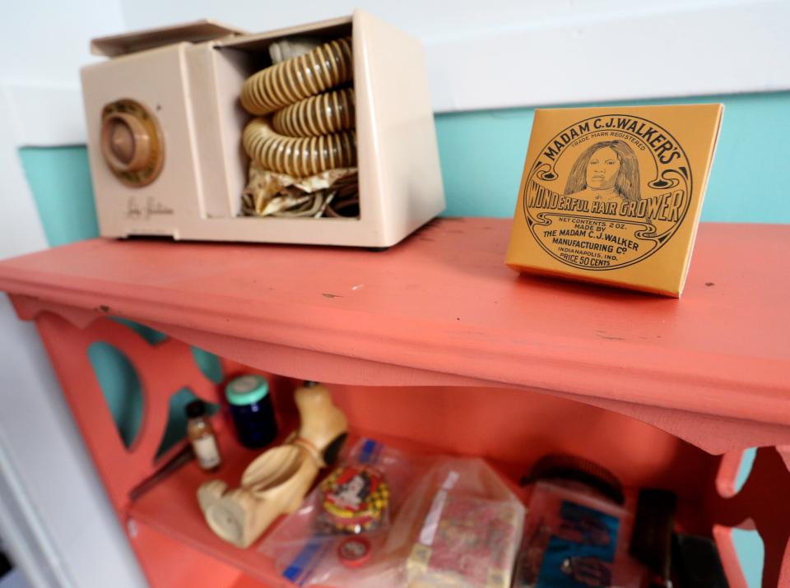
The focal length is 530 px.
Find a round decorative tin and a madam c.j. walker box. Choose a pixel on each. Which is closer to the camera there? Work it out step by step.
Round decorative tin: pixel (354, 499), depth ≈ 41.8 cm
Madam c.j. walker box: pixel (615, 193), depth ≈ 24.2 cm
Comparison: 24.2 < 41.8
Closer to the camera: madam c.j. walker box
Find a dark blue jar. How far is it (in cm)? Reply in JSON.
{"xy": [252, 410], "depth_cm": 50.1}
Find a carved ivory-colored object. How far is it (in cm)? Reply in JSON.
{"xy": [276, 473], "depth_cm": 45.5}
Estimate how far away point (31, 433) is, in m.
0.467
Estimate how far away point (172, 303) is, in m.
0.279
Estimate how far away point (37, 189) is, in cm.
46.0
